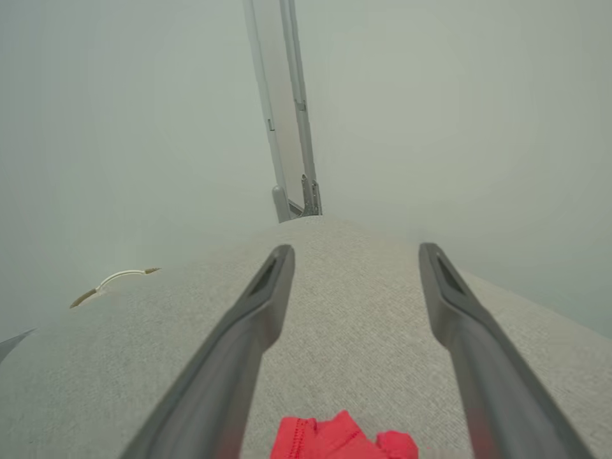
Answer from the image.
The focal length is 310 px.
please estimate depth for pixel (240, 391)
=> 6.8 cm
Which one is closer up, pixel (96, 199) or pixel (60, 370)?
=> pixel (60, 370)
please estimate depth for pixel (316, 164)
=> 106.2 cm
Between pixel (234, 284) and pixel (106, 372), what's closest to the camera?
=> pixel (106, 372)
Let me know whether pixel (390, 208) is farther from the camera than 40 cm.
=> yes
How far do you reckon pixel (96, 199) is from pixel (60, 370)?
=> 61.0 cm
